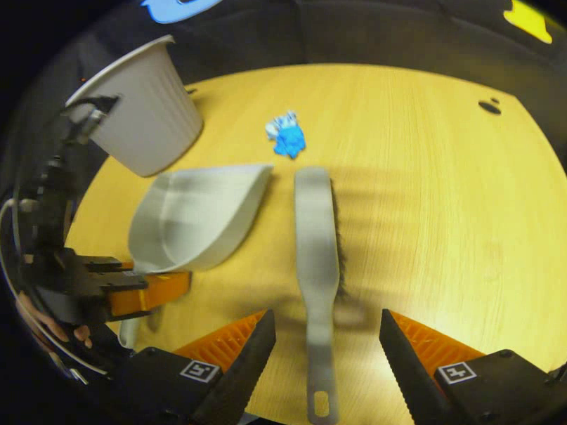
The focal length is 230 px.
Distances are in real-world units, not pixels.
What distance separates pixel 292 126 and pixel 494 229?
0.957ft

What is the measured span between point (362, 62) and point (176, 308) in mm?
639

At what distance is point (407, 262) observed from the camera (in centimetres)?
17.3

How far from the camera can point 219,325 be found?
190mm

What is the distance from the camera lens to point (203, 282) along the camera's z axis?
219 millimetres

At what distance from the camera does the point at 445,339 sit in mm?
76

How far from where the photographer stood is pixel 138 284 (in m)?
0.133

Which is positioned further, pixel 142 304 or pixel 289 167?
pixel 289 167

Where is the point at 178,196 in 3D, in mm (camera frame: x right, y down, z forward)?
(-143, -25, 280)

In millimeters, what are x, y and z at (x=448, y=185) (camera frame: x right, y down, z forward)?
(180, -37, 199)

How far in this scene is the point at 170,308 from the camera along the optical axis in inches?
8.40

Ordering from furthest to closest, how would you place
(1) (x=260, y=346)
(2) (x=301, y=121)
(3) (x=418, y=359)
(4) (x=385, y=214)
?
(2) (x=301, y=121) → (4) (x=385, y=214) → (1) (x=260, y=346) → (3) (x=418, y=359)

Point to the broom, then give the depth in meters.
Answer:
(317, 245), 0.162 meters

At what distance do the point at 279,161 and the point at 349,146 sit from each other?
0.299 feet

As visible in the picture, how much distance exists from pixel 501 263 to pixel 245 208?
25.8cm

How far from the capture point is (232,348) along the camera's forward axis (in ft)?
0.308

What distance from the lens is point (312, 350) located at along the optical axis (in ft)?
0.422

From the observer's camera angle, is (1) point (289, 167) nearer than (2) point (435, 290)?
No
